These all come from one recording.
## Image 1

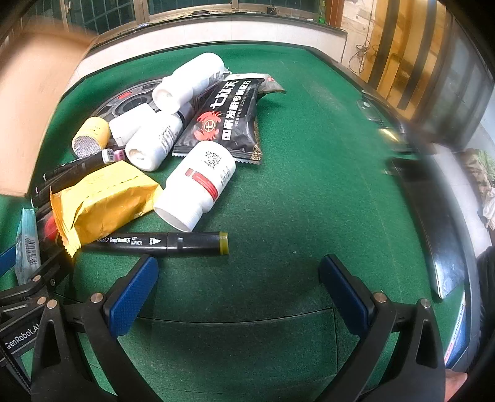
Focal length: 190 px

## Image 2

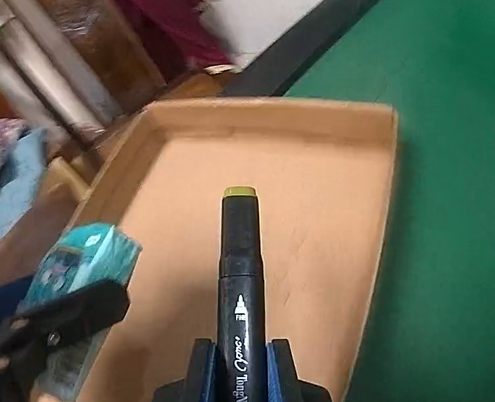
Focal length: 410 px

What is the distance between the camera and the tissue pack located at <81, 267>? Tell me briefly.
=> 156 millimetres from the camera.
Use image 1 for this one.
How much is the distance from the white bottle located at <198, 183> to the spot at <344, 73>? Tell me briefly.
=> I'd say 439 millimetres.
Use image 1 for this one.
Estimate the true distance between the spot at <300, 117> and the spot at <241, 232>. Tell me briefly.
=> Around 161 millimetres.
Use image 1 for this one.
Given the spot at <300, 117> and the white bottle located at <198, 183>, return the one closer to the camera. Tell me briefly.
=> Looks like the white bottle located at <198, 183>.
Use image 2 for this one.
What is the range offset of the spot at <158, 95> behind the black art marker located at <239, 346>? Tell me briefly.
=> The spot at <158, 95> is 856 millimetres farther back.
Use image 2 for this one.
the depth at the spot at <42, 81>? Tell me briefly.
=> Somewhere near 1610 millimetres.
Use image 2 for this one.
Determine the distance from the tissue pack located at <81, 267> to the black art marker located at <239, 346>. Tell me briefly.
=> Approximately 79 millimetres.
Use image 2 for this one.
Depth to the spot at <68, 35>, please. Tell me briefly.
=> Roughly 794 millimetres.
